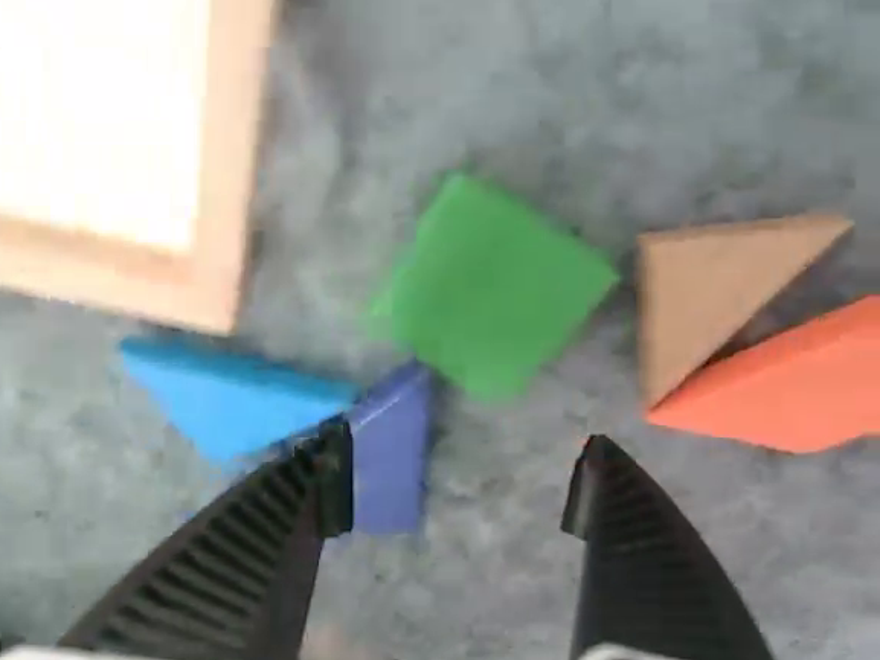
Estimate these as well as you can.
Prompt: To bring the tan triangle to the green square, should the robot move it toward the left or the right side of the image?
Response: left

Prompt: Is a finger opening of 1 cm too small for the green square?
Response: yes

